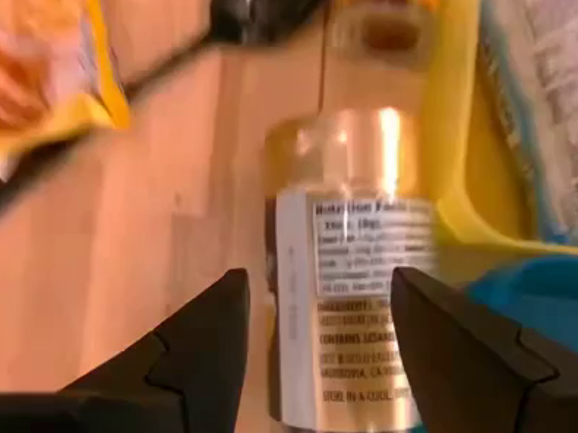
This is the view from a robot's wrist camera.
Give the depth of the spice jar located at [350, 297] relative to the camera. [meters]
0.138 m
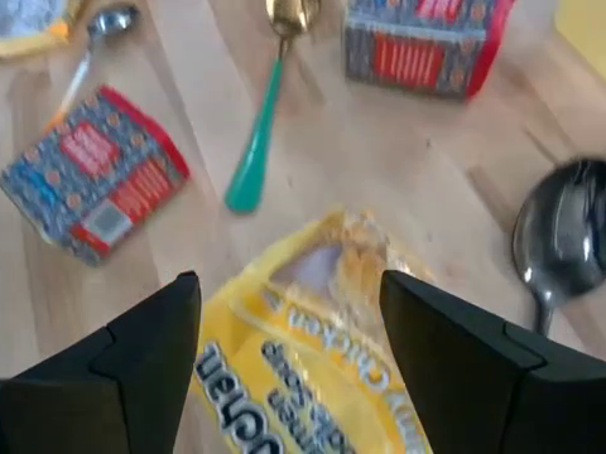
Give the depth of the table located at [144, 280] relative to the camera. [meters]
0.223 m
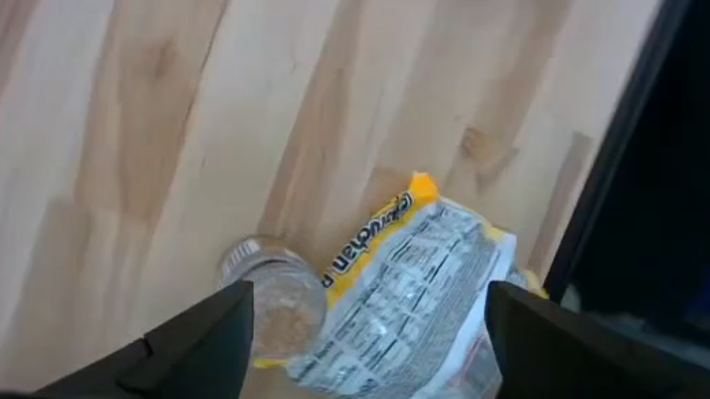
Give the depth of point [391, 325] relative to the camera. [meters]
0.204 m
